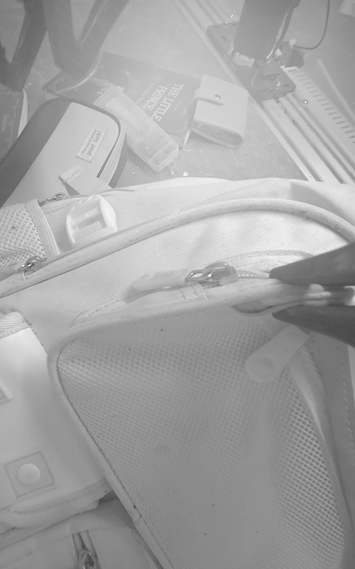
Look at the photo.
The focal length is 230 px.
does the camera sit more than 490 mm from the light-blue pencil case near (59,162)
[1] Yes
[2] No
[2] No
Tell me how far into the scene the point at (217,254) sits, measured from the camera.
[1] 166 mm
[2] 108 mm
[2] 108 mm
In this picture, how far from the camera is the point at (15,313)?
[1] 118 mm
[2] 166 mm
[1] 118 mm
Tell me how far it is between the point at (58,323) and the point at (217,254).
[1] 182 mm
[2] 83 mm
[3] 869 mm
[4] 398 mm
[2] 83 mm
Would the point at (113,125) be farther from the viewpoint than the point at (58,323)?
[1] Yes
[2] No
[1] Yes
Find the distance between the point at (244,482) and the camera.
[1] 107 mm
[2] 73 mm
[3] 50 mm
[1] 107 mm
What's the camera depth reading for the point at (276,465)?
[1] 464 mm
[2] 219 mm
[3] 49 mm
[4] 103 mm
[4] 103 mm
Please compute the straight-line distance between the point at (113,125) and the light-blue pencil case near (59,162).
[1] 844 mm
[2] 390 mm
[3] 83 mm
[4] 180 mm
[3] 83 mm
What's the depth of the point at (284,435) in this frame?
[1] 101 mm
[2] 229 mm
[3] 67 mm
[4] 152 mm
[1] 101 mm
